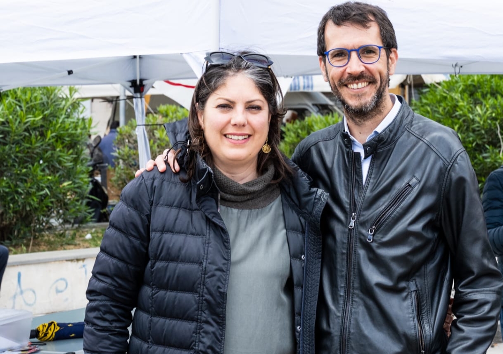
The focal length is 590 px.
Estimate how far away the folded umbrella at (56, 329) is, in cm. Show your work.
Opposite edges: (30, 333), (84, 327)
True size: about 30.5 cm
Size in the image = sqrt((84 - 30)^2 + (333 - 327)^2) = 54 px
Distance = focal length * true size / size in the image = 590 * 30.5 / 54 = 333.2 cm
